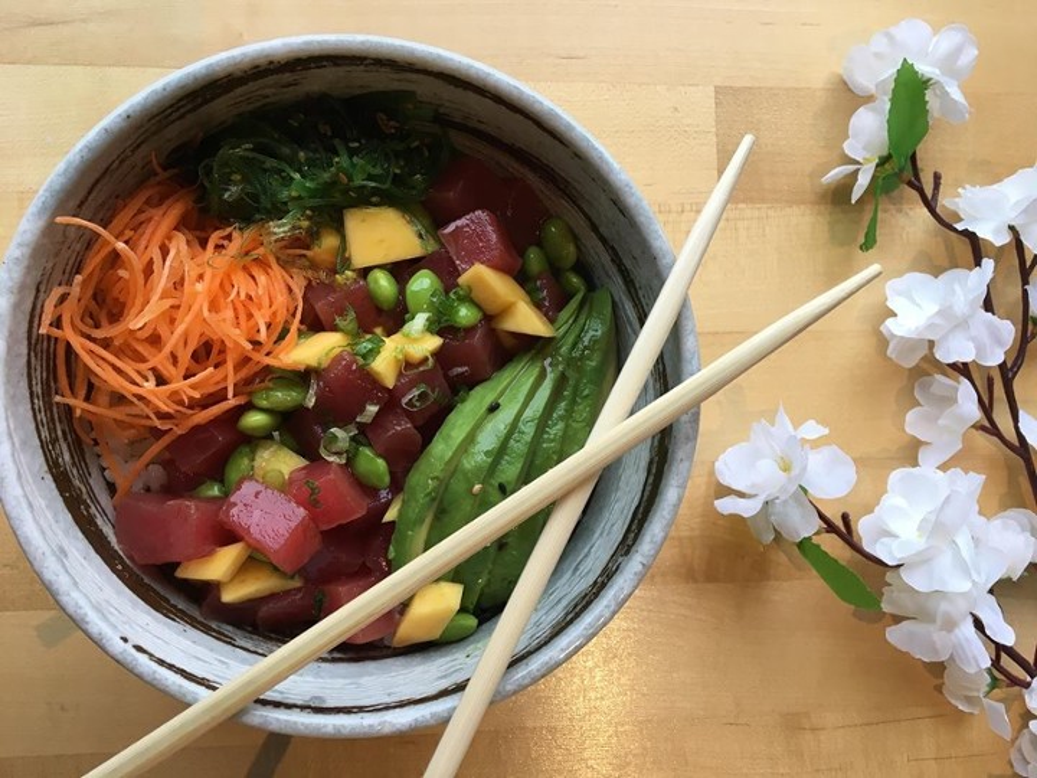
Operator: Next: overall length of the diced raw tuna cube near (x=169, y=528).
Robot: 0.03 metres
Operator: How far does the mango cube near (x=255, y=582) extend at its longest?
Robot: 0.02 metres
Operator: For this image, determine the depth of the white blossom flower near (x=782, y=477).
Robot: 0.42 metres
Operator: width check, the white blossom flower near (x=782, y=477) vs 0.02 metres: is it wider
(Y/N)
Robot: Y
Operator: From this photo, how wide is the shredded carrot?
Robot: 0.07 metres
